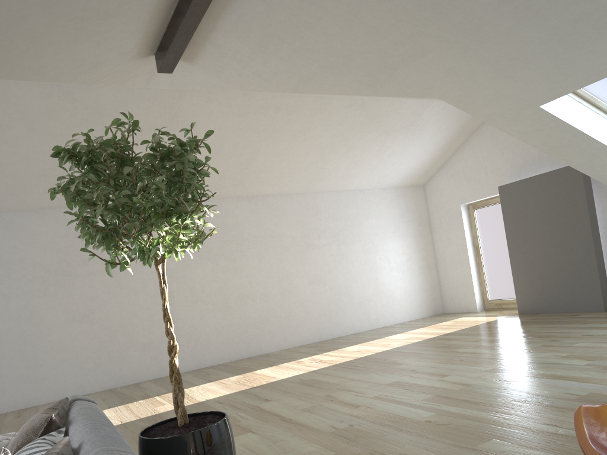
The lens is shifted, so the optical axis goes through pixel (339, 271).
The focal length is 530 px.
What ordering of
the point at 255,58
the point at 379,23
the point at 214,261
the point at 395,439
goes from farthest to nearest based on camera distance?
the point at 214,261 > the point at 255,58 > the point at 379,23 > the point at 395,439

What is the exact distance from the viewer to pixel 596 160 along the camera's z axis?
20.0ft

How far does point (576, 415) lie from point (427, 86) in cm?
395

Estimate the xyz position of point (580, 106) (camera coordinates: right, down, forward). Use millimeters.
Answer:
(2531, -1731, 5545)

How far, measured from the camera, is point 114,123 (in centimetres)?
246

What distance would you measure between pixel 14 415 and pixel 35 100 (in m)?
4.03

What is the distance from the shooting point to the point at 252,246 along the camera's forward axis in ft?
30.2

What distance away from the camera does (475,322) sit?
8881 mm

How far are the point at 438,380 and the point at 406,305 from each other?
227 inches

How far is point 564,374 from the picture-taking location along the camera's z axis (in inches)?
178

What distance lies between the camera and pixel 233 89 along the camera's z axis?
590cm

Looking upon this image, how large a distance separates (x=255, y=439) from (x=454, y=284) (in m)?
7.56

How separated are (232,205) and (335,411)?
5.47m

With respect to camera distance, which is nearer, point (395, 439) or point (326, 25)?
point (395, 439)

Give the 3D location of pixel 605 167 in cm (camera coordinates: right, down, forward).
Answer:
(314, -123, 623)

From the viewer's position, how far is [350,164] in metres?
9.44

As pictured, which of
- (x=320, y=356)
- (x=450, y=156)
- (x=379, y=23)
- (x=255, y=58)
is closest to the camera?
(x=379, y=23)

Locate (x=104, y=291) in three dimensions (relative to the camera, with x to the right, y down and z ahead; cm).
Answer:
(-356, 30, 795)

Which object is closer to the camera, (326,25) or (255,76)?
(326,25)

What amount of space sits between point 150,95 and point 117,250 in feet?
15.2

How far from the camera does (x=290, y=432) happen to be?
13.4 feet

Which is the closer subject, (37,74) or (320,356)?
(37,74)

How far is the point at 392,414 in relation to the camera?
412 centimetres
